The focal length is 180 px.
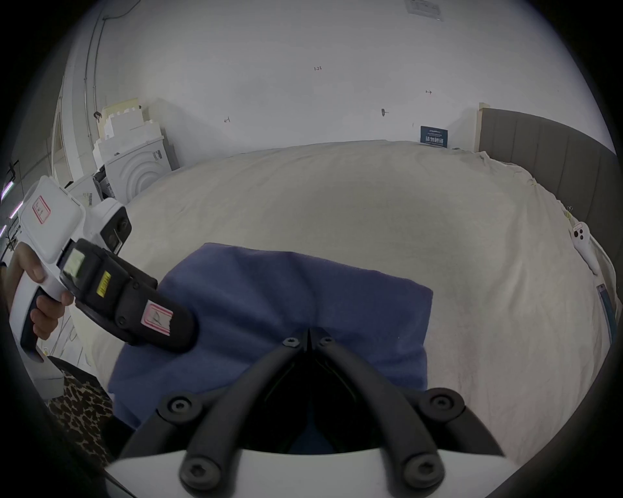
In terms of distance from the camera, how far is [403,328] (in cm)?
10.8

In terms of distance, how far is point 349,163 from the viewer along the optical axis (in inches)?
17.57

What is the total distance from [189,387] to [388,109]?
1213mm

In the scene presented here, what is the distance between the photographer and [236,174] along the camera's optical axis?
50.2 cm

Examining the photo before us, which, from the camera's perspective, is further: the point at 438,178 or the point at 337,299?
the point at 438,178

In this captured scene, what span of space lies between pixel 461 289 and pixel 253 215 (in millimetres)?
295

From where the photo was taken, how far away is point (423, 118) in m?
0.734

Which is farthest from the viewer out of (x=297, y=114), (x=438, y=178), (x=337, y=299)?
(x=297, y=114)

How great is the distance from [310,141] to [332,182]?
31.84 inches

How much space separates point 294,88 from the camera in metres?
0.784

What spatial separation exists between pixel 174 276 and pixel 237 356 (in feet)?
0.317

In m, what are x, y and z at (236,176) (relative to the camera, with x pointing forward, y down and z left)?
(0.485, -0.214, 0.222)

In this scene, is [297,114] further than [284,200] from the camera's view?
Yes

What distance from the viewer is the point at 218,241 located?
0.241m

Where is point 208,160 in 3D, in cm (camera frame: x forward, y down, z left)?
(102.8, -59.9, 69.8)

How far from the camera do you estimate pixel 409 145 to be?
2.269ft

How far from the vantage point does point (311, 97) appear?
0.808 meters

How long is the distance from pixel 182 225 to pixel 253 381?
1.141 feet

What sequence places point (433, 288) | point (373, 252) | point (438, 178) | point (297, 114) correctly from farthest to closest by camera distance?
point (297, 114) → point (438, 178) → point (373, 252) → point (433, 288)

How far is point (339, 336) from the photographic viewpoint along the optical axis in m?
0.111

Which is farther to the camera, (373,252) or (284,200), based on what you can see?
(284,200)

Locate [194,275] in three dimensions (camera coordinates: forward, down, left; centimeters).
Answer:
(14.1, 2.3, 10.4)

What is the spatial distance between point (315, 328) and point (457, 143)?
1274mm
